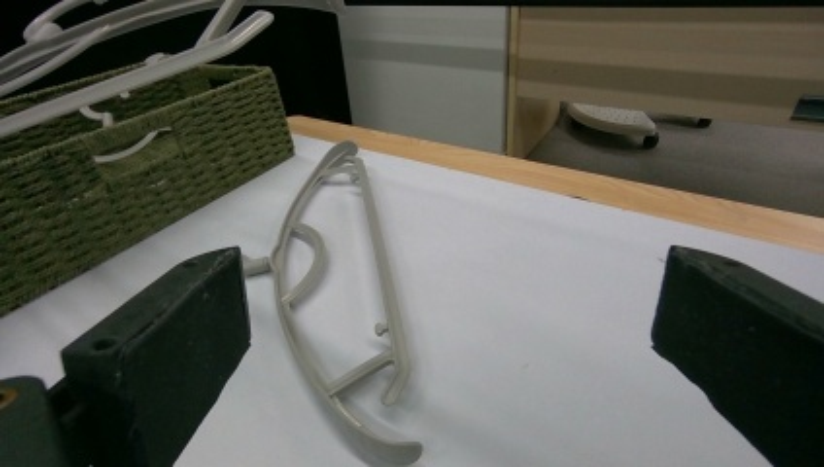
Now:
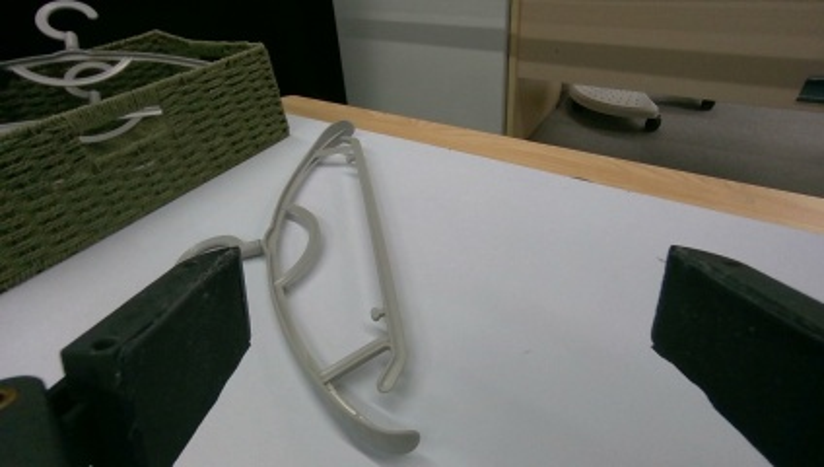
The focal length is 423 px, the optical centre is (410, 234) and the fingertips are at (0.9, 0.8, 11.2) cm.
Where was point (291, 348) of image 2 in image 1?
[298, 363]
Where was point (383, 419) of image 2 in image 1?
[387, 431]
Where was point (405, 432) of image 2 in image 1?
[408, 444]
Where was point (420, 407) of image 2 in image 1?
[423, 419]
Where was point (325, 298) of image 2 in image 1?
[330, 314]
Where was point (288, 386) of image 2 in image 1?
[295, 399]
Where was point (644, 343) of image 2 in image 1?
[642, 352]
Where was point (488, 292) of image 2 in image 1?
[488, 308]
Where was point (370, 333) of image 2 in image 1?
[374, 348]
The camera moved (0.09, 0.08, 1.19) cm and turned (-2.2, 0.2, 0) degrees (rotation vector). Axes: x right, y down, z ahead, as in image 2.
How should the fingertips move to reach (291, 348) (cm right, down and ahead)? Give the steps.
Match in image 1: (298, 363)
Lens distortion: small
With the camera's turn undone = (298, 363) rotated by (2.2, -0.2, 0) degrees = (298, 346)
Disparity in x = 298 - 291 = 7 px, too small to triangulate
Depth: about 29.2 cm
Right of the camera = (x - centre x) * depth / focal length = (291 - 410) * 29.2 / 423 = -8.2 cm
Down from the camera = (y - centre y) * depth / focal length = (348 - 234) * 29.2 / 423 = 7.9 cm
Offset = (right, down, depth) - fingertips = (-8.2, 7.9, 29.2) - (0.9, 0.8, 11.2) = (-9.1, 7.1, 18.0) cm
If I closed now, would that point be between the fingertips? no
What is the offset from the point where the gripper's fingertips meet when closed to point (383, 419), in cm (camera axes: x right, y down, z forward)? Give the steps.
Match in image 1: (387, 431)
Lens distortion: small
With the camera's turn undone = (387, 431) rotated by (2.2, -0.2, 0) degrees = (386, 412)
Disparity in y = 412 - 419 = -7 px, too small to triangulate
Depth: about 24.8 cm
Right of the camera = (x - centre x) * depth / focal length = (383 - 410) * 24.8 / 423 = -1.6 cm
Down from the camera = (y - centre y) * depth / focal length = (419 - 234) * 24.8 / 423 = 10.8 cm
Offset = (right, down, depth) - fingertips = (-1.6, 10.8, 24.8) - (0.9, 0.8, 11.2) = (-2.5, 10.0, 13.6) cm
If I closed now, would that point be between the fingertips? no
